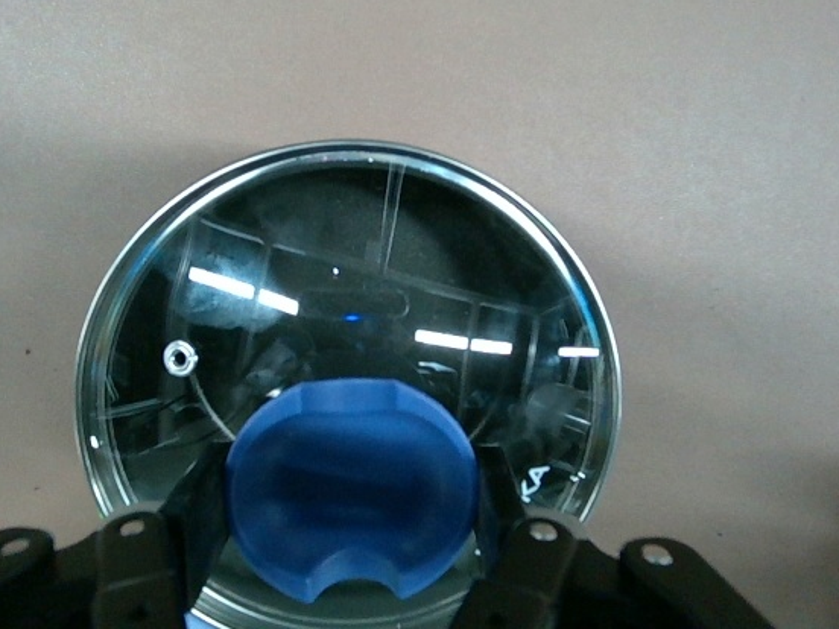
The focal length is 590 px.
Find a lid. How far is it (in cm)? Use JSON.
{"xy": [335, 260], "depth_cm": 21.0}
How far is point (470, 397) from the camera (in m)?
0.21
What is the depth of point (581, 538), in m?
0.11
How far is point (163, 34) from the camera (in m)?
0.24
